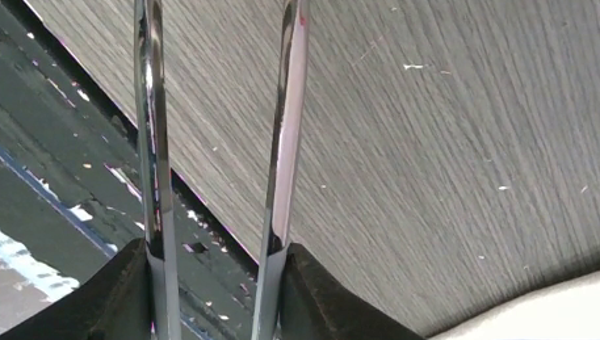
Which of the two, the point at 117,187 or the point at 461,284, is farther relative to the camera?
the point at 461,284

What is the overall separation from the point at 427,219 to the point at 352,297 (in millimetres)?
185

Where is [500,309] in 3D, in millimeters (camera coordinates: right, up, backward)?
(107, -75, -321)

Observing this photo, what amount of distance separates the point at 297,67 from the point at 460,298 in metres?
0.23

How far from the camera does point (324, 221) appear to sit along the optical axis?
283mm

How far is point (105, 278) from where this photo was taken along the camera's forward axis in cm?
10.5

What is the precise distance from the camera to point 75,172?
0.862 feet

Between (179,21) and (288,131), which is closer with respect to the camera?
(288,131)

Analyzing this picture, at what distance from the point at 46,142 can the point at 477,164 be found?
19.2 centimetres

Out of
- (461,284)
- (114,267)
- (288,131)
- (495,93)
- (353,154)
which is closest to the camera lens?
(114,267)

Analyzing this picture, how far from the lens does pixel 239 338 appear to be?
363 millimetres

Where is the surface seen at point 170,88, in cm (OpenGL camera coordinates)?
(-5.4, 3.3, -22.9)

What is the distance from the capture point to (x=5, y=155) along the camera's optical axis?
0.832 ft

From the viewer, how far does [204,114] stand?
0.24 m

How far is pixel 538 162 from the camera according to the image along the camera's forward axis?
253 mm

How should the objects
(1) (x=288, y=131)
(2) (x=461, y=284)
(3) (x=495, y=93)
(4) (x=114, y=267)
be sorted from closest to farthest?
(4) (x=114, y=267) → (1) (x=288, y=131) → (3) (x=495, y=93) → (2) (x=461, y=284)

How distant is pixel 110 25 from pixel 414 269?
196 millimetres

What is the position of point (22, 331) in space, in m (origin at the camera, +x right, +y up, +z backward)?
(-0.041, -0.024, -0.080)

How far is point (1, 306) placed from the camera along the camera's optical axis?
0.35 meters

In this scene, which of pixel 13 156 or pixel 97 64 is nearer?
pixel 97 64

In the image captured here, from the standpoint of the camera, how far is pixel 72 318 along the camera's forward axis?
85 mm

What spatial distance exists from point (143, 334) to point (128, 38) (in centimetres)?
13.3

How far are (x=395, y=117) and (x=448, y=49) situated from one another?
3.5 cm
